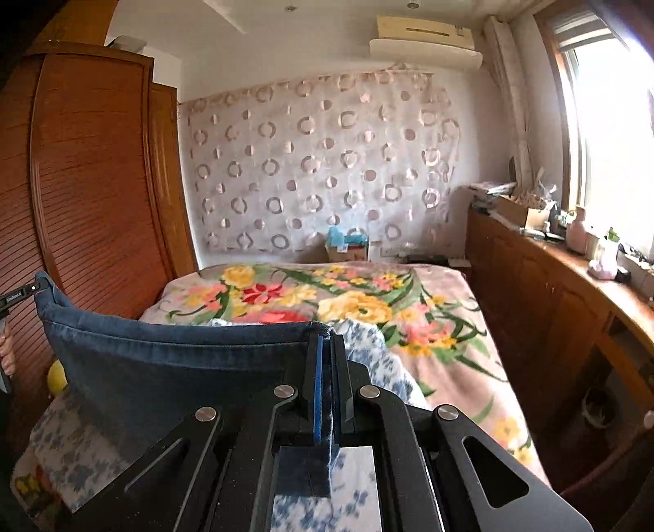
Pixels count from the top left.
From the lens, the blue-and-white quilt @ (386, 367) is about 311 millimeters away.
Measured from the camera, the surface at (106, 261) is 810 millimeters away.
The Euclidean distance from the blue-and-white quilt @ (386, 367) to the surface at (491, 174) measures 2034 millimeters.
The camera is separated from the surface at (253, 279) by 1184 millimeters.
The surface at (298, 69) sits 1461 millimeters from the camera.
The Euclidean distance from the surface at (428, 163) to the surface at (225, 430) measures 2003 millimeters.
